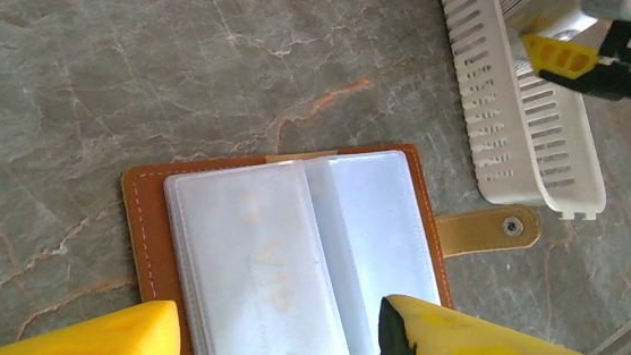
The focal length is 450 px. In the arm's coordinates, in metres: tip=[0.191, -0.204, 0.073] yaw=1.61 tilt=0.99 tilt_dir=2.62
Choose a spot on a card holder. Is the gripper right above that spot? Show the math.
Card holder: at (289, 255)
Where the gripper would land: (152, 318)
Offset right in the picture ≈ 0.047 m
Offset up in the picture ≈ 0.022 m
Picture right, in the arm's axes = (cos(yaw), sin(yaw)) = (cos(1.61), sin(1.61)) = (-0.039, 0.999)
Picture up, in the arm's axes = (-sin(yaw), cos(yaw)) = (-0.999, -0.039)
Move = offset right × picture right + offset up × picture up = 0.047 × (-0.039, 0.999) + 0.022 × (-0.999, -0.039) = (-0.024, 0.046) m
New position = tip + move = (0.191, -0.204) + (-0.024, 0.046) = (0.167, -0.158) m
Distance to move = √((-0.024)² + 0.046²) = 0.052 m
Lined up (within 0.02 m)? 0.052 ≥ 0.02, so no
